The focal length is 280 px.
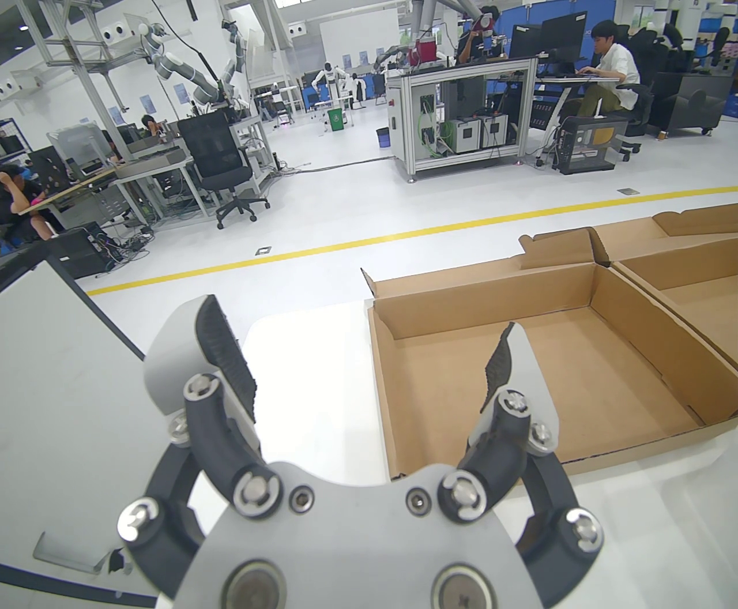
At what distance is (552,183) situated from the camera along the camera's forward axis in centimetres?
235.5

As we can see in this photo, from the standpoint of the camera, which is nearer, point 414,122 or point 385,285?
point 385,285

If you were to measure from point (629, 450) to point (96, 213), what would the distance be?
4278 millimetres

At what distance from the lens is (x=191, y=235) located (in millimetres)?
2855

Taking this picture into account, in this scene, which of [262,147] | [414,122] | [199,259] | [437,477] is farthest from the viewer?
[262,147]

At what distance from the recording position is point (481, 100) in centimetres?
291.6

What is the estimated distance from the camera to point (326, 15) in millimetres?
4774

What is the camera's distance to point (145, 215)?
3324mm

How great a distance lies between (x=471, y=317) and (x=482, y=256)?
152.6 cm

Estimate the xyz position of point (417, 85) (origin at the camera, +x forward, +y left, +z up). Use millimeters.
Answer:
(2484, -534, 2082)

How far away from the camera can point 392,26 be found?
15.473 ft

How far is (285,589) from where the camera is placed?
1.80 inches

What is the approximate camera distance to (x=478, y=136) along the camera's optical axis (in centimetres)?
270.9

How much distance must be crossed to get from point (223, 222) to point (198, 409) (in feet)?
11.099

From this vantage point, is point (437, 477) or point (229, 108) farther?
point (229, 108)

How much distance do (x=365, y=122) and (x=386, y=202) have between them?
3.783 m

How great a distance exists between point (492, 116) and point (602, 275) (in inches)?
124.54

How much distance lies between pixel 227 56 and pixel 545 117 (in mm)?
3826

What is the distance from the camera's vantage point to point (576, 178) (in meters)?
2.367

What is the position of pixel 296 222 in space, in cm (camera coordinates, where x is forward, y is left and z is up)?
(261.8, 60.7, 82.3)

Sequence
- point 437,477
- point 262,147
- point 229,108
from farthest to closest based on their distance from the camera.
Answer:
point 262,147
point 229,108
point 437,477

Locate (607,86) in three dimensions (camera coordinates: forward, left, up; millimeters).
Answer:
(2296, -2303, 2065)

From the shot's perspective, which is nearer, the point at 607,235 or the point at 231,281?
the point at 607,235
